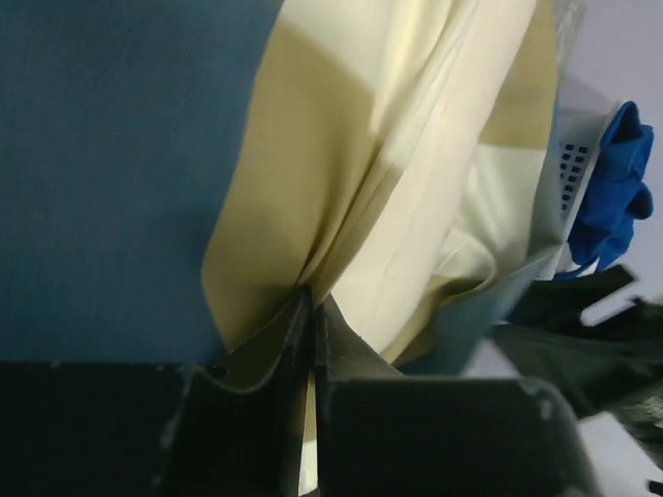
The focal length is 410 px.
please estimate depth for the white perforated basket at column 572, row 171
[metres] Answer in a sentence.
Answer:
The estimated depth of the white perforated basket at column 572, row 171 from the camera is 0.434 metres.
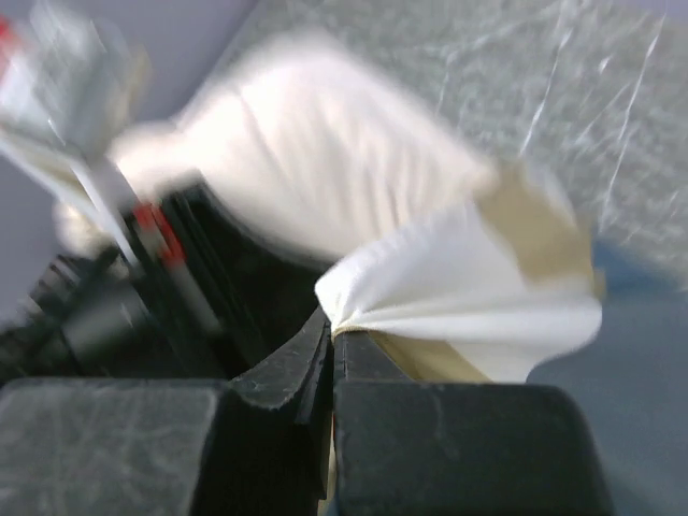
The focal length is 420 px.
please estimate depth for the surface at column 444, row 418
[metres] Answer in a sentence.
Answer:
The estimated depth of the surface at column 444, row 418 from the camera is 0.032 metres.
